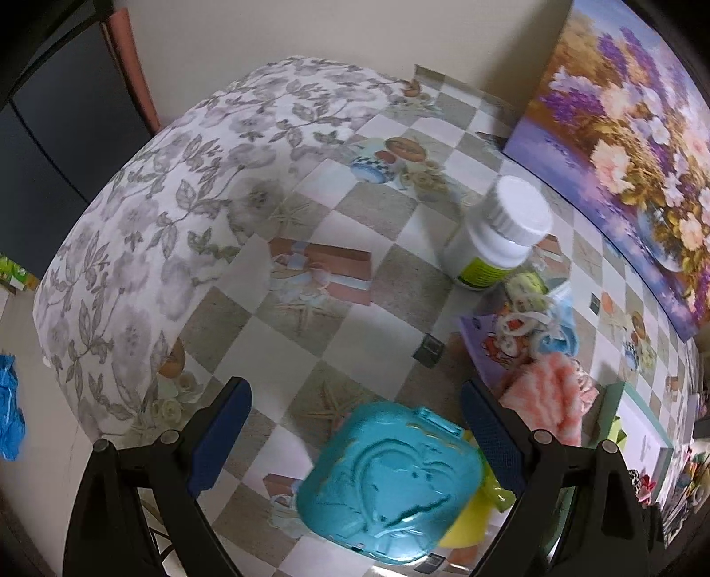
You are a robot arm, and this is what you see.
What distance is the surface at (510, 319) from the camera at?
The surface at (510, 319) sits about 17.4 cm away.
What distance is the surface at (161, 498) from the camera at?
The surface at (161, 498) sits about 4.1 cm away.
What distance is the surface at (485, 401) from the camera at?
The surface at (485, 401) sits about 9.0 cm away.
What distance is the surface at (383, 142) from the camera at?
The surface at (383, 142) sits about 29.3 cm away.
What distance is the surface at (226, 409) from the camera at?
The surface at (226, 409) sits about 8.7 cm away.
